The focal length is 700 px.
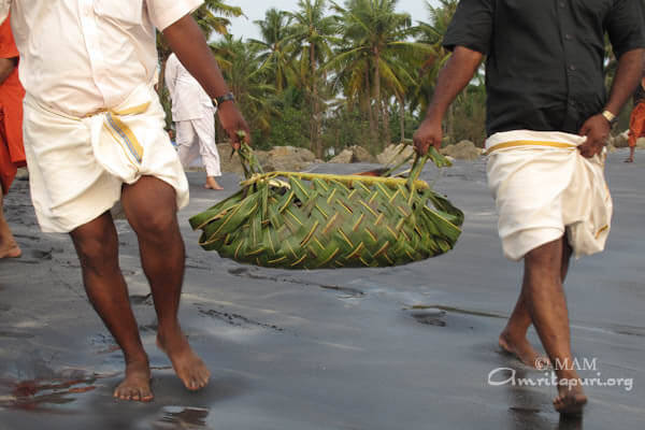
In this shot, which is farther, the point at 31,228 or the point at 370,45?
the point at 370,45

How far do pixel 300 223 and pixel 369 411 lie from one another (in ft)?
2.42

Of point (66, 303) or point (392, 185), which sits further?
point (66, 303)

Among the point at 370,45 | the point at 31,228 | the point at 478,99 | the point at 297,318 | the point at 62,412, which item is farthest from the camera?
the point at 478,99

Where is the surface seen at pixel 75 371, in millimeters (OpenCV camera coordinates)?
(-874, 554, 2463)

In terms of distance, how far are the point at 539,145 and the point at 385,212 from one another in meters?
0.59

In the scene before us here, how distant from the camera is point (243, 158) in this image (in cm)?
268

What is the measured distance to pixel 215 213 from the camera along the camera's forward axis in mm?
2625

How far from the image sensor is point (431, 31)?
3706 cm

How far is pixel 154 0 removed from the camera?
2369 millimetres

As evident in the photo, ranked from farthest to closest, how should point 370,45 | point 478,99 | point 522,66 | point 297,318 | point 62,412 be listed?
point 478,99 > point 370,45 > point 297,318 > point 522,66 > point 62,412

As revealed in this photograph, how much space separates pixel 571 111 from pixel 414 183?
2.00ft

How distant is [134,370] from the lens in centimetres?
228

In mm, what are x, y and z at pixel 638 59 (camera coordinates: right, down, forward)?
(1148, -565, 2529)

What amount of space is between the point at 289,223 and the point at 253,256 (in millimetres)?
183

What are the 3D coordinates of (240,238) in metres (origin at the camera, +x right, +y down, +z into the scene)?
(-0.31, 0.09, 2.61)

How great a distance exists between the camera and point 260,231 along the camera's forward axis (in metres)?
2.56

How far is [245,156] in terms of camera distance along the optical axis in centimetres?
266

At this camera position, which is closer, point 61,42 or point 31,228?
point 61,42

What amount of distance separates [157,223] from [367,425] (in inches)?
35.2

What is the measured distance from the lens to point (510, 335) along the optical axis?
2.68 m

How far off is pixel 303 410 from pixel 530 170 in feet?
3.58

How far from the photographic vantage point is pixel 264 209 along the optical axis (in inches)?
102
